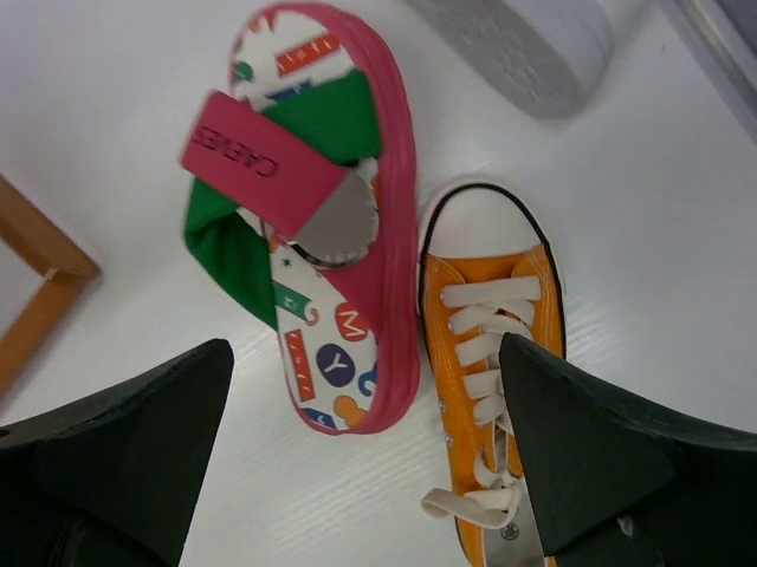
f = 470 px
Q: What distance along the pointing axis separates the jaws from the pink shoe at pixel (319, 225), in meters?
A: 0.080
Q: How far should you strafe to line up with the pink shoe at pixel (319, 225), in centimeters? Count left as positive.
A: 2.2
